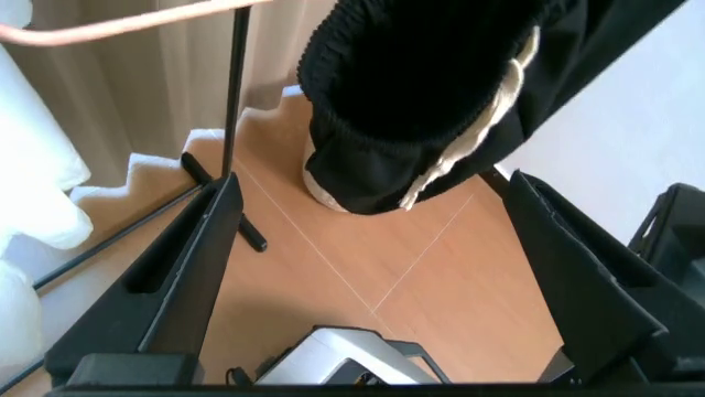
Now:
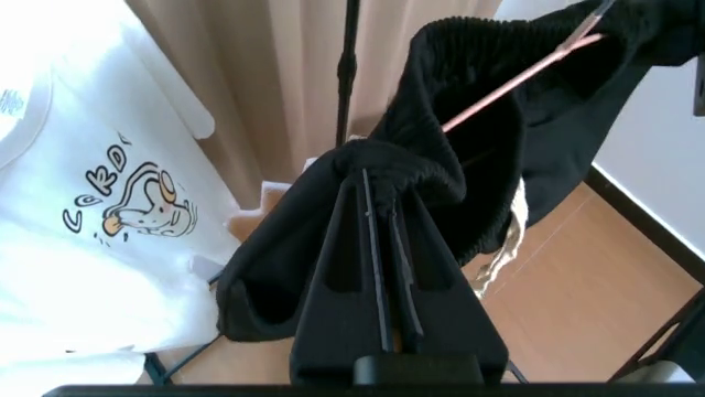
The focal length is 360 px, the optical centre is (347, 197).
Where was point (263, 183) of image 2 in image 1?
[132, 156]
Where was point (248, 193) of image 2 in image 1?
[109, 166]
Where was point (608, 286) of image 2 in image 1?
[499, 267]
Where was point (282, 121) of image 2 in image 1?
[158, 71]
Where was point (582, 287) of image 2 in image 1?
[478, 270]
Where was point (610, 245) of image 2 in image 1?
[499, 230]
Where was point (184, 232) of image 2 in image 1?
out of view
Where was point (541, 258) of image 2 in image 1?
[442, 244]
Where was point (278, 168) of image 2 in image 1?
[152, 138]
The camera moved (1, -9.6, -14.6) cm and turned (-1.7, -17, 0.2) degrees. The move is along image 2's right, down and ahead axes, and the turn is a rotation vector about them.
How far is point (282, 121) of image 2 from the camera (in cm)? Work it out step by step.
In image 1: (158, 71)
Lens distortion: small
With the camera's turn undone = (158, 71) rotated by (1.7, 17, -0.2) degrees = (277, 73)
Disparity in y = 73 - 121 = -48 px
Pixels from centre = 73 - 197 = -124 px
Depth = (focal length × move down - pixels from centre × move ahead) / disparity = (360 × (-9.6) - (-124) × (-14.6)) / (-48) = (-3456 - 1810.4) / (-48) = -5266.4 / (-48) = 109.7 cm
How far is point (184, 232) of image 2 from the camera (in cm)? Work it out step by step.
In image 1: out of view, so can't triangulate
Depth ≈ 65.4 cm
